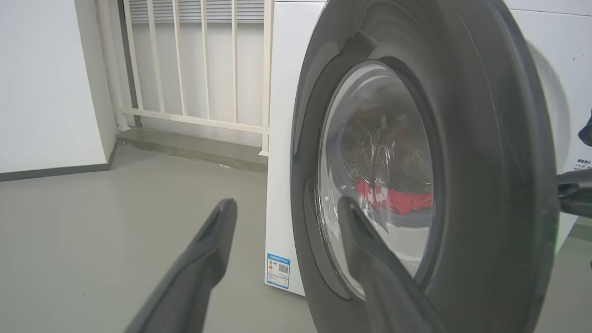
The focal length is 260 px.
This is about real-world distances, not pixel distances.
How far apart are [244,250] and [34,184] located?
1.170m

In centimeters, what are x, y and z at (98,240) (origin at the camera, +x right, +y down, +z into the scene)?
(-68.3, 25.8, 86.2)

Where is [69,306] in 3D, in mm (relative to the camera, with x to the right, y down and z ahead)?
(-583, 363, 628)

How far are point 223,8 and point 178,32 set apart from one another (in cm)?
26.5

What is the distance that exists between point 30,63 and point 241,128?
3.241ft

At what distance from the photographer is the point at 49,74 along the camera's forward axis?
109.4 cm

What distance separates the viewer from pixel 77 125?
1.209 meters

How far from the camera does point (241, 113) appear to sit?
1.318 meters

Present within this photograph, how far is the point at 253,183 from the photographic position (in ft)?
4.239

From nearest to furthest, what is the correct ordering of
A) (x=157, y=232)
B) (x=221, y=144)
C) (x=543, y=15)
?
(x=543, y=15) → (x=157, y=232) → (x=221, y=144)

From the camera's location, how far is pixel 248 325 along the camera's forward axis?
623 mm

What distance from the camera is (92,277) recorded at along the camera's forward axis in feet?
2.363

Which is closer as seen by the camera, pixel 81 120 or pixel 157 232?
pixel 157 232

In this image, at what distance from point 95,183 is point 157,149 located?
392mm

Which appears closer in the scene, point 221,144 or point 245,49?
point 245,49

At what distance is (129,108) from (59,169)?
1.552ft

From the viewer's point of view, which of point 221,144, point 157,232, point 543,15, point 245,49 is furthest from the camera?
point 221,144

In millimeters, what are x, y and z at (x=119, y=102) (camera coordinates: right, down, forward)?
(-1000, -361, 1412)

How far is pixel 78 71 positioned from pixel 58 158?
0.455 m

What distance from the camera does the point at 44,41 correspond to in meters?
1.043

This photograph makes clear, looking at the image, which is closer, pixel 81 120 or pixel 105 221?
pixel 105 221

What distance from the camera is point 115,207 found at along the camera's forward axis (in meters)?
1.046

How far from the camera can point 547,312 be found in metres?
0.703
